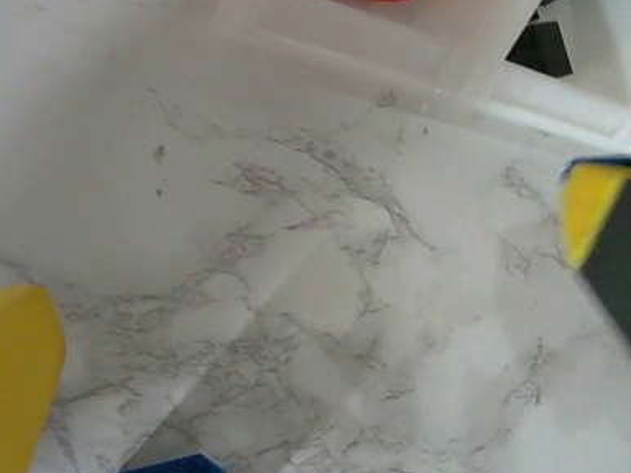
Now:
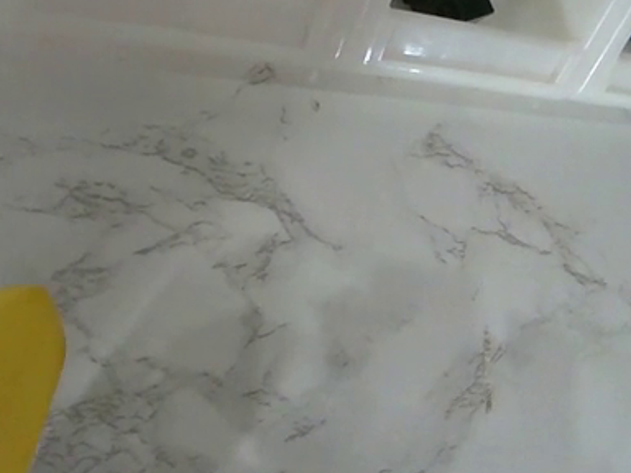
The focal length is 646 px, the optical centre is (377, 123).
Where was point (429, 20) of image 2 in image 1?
[528, 73]
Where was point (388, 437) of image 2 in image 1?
[459, 412]
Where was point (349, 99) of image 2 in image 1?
[449, 129]
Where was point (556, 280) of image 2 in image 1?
[597, 304]
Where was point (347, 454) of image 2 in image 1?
[427, 420]
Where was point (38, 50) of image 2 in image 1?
[229, 57]
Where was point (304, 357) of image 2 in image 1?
[401, 333]
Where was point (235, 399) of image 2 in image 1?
[348, 359]
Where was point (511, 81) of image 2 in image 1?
[581, 131]
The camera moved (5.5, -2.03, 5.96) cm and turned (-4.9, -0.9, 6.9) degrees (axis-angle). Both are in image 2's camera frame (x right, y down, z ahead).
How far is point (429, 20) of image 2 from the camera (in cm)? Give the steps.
In image 1: (528, 73)
Lens distortion: small
Corrected for the turn = (528, 73) rotated by (4.9, 0.9, -6.9) degrees = (530, -2)
Shift in x = 530 - 429 = 101 px
Pixels from centre = 530 - 377 = 153 px
Depth = (focal length * move right - pixels from centre * move ahead) / shift = (646 * 5.5 - 153 * 5.96) / 101 = (3553 - 911.88) / 101 = 2641.12 / 101 = 26.1 cm
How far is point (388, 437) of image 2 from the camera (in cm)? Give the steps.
In image 1: (459, 412)
Lens distortion: small
Corrected for the turn = (459, 412) rotated by (4.9, 0.9, -6.9) degrees = (496, 337)
Shift in x = 496 - 388 = 108 px
Pixels from centre = 496 - 377 = 119 px
Depth = (focal length * move right - pixels from centre * move ahead) / shift = (646 * 5.5 - 119 * 5.96) / 108 = (3553 - 709.24) / 108 = 2843.76 / 108 = 26.3 cm
